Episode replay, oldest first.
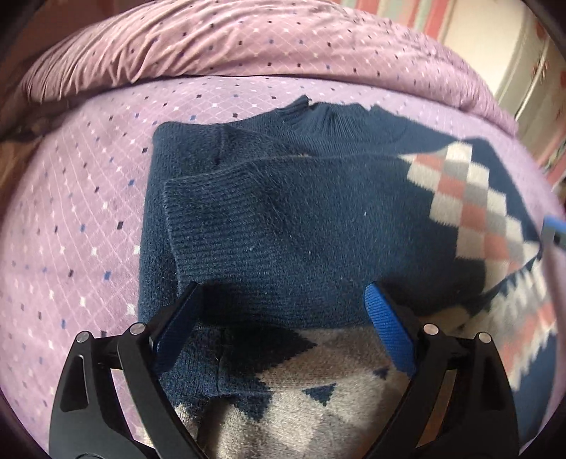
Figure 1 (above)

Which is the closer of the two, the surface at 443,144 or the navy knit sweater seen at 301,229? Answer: It's the navy knit sweater seen at 301,229.
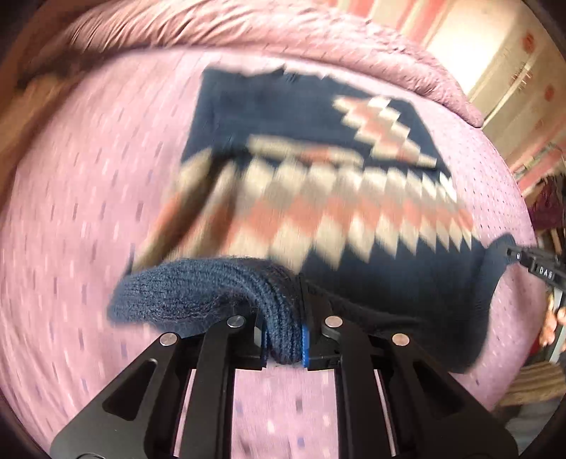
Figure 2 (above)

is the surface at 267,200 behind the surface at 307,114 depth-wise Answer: no
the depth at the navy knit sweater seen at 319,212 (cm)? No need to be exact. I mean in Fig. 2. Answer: About 24 centimetres.
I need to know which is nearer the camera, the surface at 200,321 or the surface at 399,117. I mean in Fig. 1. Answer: The closer one is the surface at 200,321.
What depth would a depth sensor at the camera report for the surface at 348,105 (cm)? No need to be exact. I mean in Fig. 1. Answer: The depth is 26 centimetres.
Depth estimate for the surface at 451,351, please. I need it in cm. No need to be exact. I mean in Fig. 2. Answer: 19 centimetres, roughly.
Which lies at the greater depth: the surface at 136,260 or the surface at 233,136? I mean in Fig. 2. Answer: The surface at 233,136 is the more distant one.
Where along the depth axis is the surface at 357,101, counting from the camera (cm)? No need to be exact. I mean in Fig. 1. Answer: Maybe 30 centimetres.
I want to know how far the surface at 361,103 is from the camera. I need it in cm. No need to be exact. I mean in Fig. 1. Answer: The surface at 361,103 sits about 29 centimetres away.
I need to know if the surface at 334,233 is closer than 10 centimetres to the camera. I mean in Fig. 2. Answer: no
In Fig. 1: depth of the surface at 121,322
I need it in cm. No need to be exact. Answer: Its depth is about 12 centimetres.
